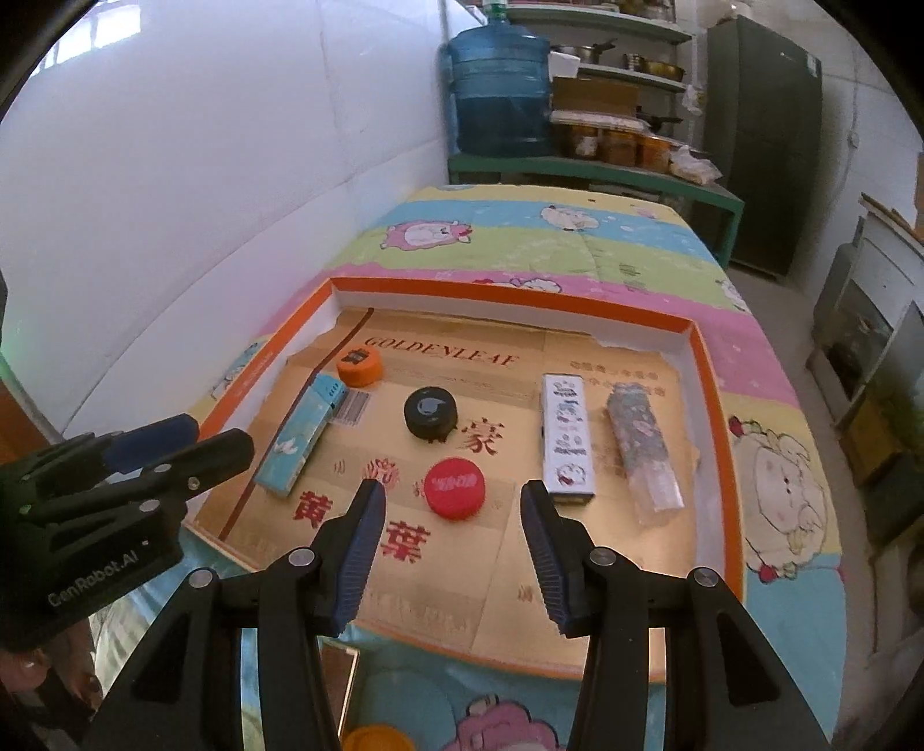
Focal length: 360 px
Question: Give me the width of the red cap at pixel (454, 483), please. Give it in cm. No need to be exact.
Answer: Roughly 3 centimeters

